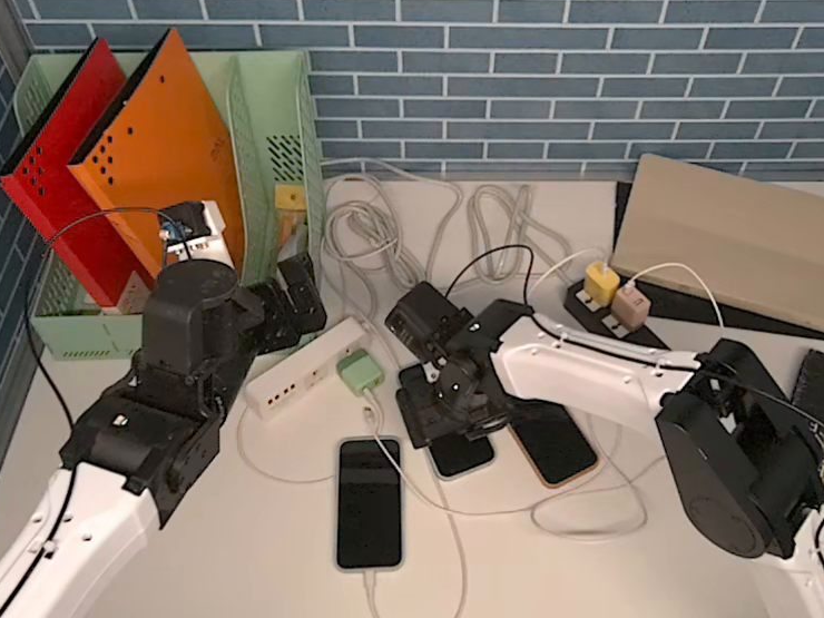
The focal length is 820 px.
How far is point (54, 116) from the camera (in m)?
0.857
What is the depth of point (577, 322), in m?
1.070
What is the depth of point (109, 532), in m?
0.493
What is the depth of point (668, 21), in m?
1.062
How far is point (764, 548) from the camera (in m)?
0.554
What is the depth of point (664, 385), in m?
0.584
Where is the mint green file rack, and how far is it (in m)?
(45, 77), 1.003 m
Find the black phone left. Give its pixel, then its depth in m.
(369, 482), 0.916 m
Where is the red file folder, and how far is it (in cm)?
(39, 173), 84.2 cm
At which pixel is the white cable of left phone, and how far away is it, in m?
(452, 519), 0.905 m
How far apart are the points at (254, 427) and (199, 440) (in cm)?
43.0
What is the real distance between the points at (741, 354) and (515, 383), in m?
0.193
